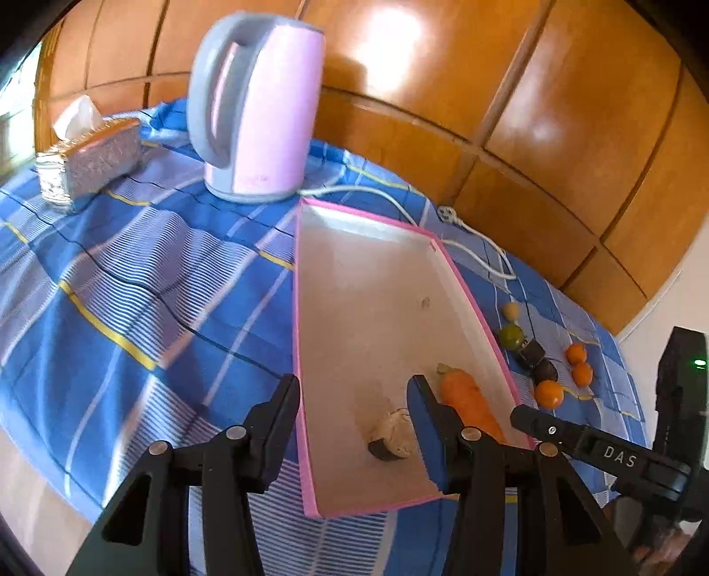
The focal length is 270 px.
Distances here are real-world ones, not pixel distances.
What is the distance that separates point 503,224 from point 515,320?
0.254 metres

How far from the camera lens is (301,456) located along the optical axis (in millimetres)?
135

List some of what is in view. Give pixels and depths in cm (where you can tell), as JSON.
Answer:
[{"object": "pink-rimmed white tray", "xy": [354, 274], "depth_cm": 27.6}, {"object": "tissue box", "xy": [92, 155]}, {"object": "orange carrot", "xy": [469, 398], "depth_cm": 18.3}]

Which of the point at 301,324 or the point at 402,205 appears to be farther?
the point at 402,205

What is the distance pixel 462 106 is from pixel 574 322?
0.490 metres

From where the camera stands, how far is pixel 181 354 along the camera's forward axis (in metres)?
0.160

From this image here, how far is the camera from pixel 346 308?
240 mm

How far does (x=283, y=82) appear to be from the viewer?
8.34 inches

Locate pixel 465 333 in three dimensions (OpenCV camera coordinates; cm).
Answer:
(12.1, 2.7, 27.1)

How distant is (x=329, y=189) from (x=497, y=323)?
0.308 metres

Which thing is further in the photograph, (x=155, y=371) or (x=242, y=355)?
(x=242, y=355)

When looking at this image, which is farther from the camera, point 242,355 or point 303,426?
point 242,355

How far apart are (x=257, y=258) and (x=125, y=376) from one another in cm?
16.0

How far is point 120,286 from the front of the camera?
0.173m

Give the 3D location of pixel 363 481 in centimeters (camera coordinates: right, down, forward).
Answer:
(0.8, 10.7, 14.4)

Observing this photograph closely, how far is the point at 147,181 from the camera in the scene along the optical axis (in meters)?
0.291

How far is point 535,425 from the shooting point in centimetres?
14.0

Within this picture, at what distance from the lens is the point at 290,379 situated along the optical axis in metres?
0.106
